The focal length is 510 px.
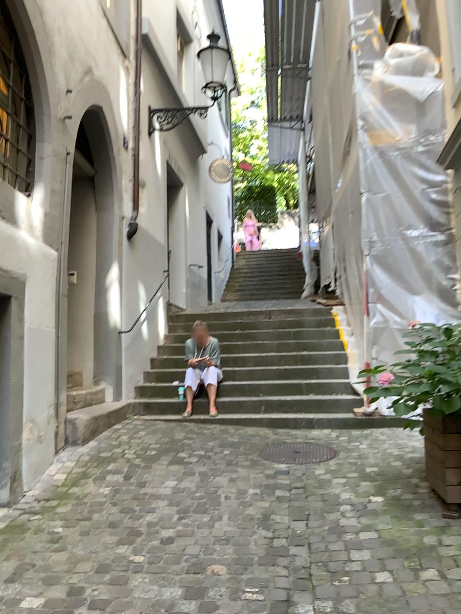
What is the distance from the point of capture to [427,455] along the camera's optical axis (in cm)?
313

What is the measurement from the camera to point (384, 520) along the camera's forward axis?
114 inches

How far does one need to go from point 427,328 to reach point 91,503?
2.41 m

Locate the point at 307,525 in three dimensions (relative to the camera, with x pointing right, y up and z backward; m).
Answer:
(0.43, -1.26, -2.93)

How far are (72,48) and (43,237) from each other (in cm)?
162

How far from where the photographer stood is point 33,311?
151 inches

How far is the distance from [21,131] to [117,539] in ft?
10.3

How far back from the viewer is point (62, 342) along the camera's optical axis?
4.53 m

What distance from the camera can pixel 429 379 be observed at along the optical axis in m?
2.69

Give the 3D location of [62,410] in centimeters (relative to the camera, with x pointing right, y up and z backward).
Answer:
(-147, -92, -448)

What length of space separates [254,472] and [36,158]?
9.94ft

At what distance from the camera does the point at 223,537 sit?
2826 millimetres

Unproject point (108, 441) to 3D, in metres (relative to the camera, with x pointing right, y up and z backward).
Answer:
(-1.12, -1.24, -4.67)

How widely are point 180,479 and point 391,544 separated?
1644mm

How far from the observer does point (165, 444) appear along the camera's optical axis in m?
4.62

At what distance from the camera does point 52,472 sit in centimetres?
395

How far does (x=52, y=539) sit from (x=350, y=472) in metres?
2.08

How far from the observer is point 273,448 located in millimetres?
4523
